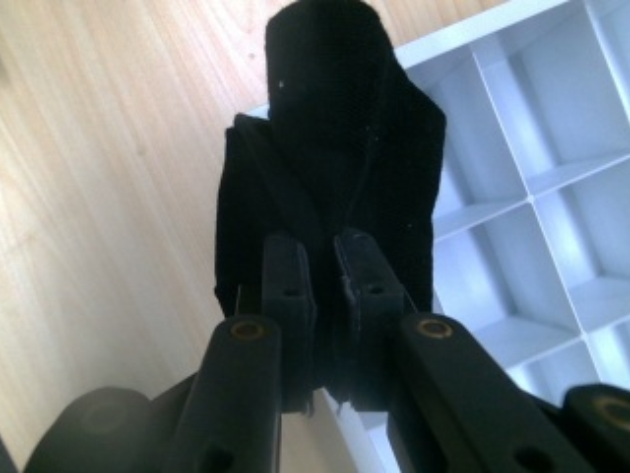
| camera-to-tray seen at [573, 178] distance (inches) | 8.6 |
| point [6, 32] depth (inches) | 9.0 |
| point [56, 253] depth beyond point [270, 263] (inches) | 5.8 |
| farther one between point [85, 152] and point [487, 30] | point [85, 152] |
| point [10, 176] range from camera (inches) | 9.2 |
